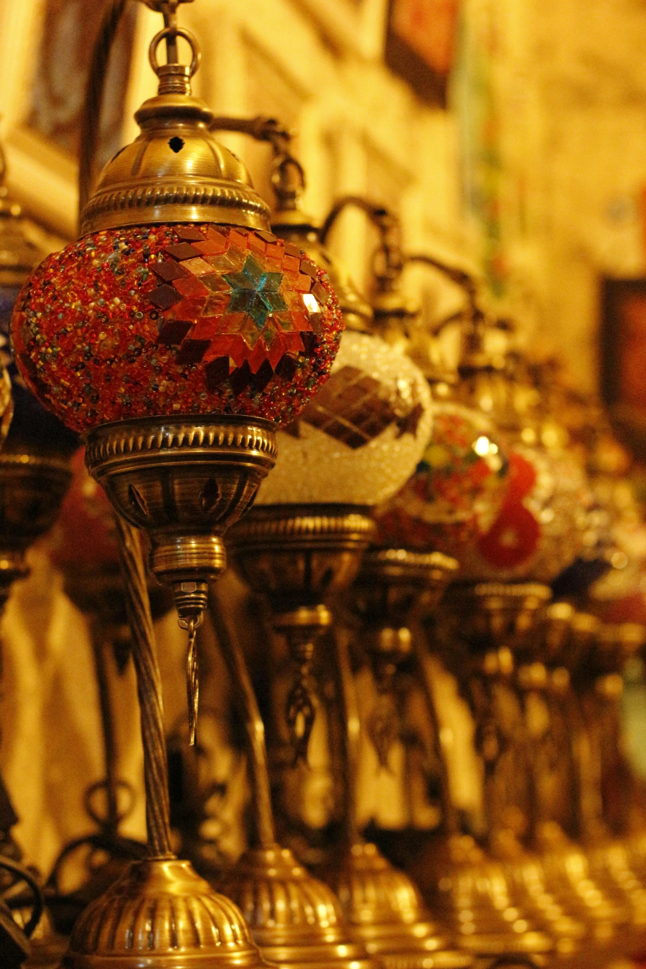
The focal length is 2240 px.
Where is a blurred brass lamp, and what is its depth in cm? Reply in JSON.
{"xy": [326, 457], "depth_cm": 104.4}
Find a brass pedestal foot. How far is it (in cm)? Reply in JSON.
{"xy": [477, 900], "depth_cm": 133.3}
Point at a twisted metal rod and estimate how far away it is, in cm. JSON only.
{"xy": [147, 689], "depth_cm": 98.8}
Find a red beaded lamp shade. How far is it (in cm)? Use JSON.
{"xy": [176, 332], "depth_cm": 87.0}
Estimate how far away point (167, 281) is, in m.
0.88
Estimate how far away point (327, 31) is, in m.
1.76
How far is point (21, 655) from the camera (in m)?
1.25
